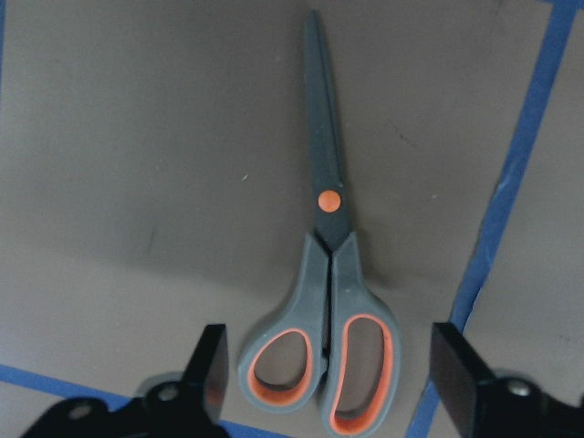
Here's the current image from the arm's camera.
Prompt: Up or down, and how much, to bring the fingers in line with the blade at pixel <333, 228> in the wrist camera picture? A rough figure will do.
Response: Up: 0.05 m

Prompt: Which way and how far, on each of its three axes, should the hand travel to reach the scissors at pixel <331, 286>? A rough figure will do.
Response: Right: 0.01 m; up: 0.02 m; forward: 0.05 m

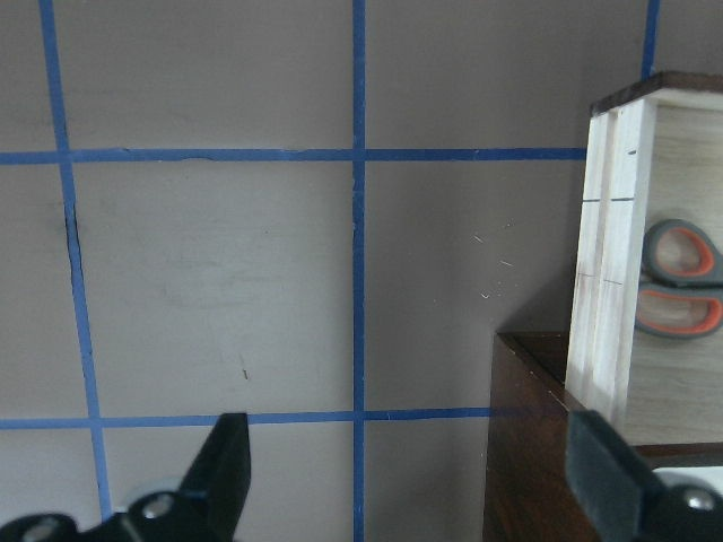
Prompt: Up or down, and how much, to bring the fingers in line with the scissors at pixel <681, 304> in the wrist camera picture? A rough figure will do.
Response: Up: 0.01 m

